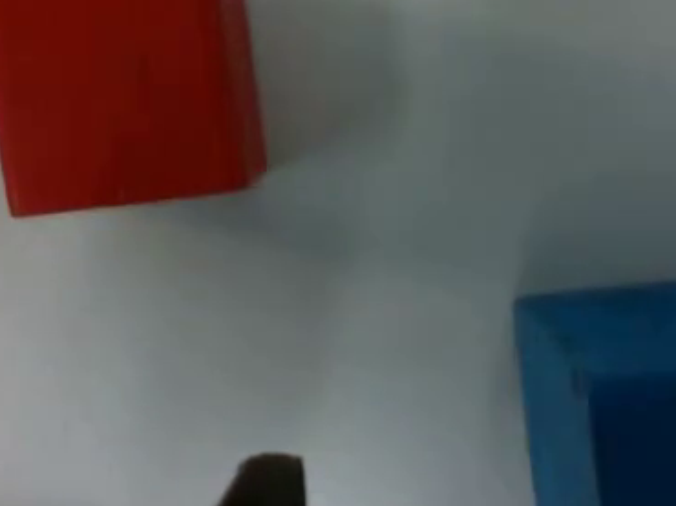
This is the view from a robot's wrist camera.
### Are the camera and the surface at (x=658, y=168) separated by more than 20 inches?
no

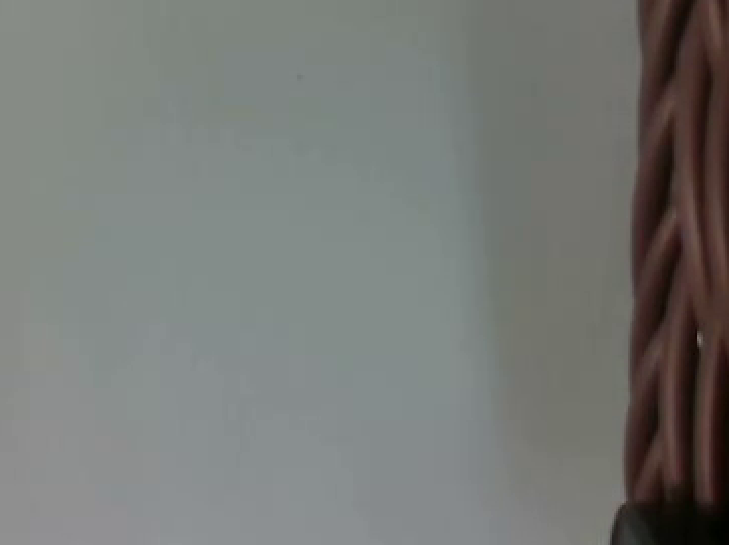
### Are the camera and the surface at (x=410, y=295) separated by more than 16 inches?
no

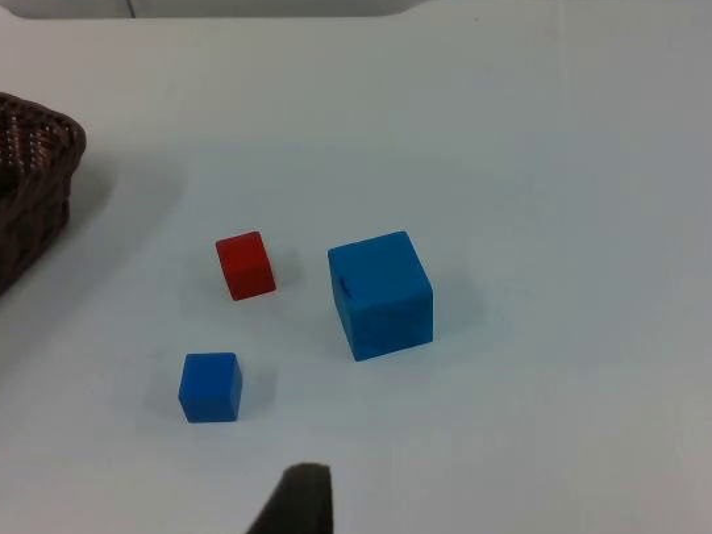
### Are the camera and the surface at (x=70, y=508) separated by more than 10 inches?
yes

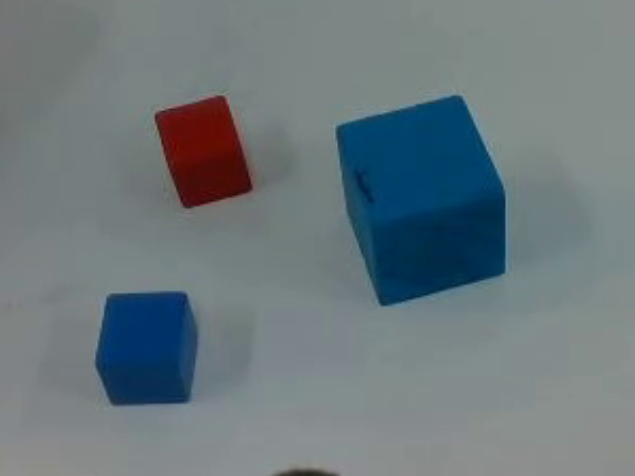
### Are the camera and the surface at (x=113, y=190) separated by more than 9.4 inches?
yes

